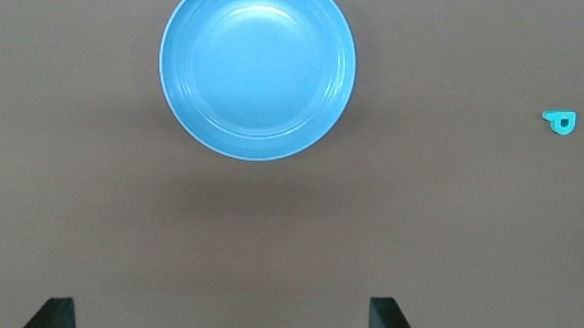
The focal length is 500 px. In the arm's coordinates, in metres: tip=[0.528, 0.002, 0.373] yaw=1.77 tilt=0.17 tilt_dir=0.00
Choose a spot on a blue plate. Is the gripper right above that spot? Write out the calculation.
Blue plate: at (257, 59)
Going straight down, the gripper lands at: (256, 87)
Error right in the image ~ 0.002 m
Error up in the image ~ 0.029 m
Image right, in the arm's axes = (cos(yaw), sin(yaw)) = (cos(1.77), sin(1.77)) = (-0.198, 0.980)
Image up, in the arm's axes = (-sin(yaw), cos(yaw)) = (-0.980, -0.198)
Move = error right * image right + error up * image up = 0.002 * (-0.198, 0.980) + 0.029 * (-0.980, -0.198) = (-0.029, -0.004) m
Goal = tip + move = (0.528, 0.002) + (-0.029, -0.004) = (0.499, -0.002) m
Length of the move = sqrt((-0.029)**2 + (-0.004)**2) = 0.029 m
Lined up (within 0.02 m)? 0.029 >= 0.02, so no
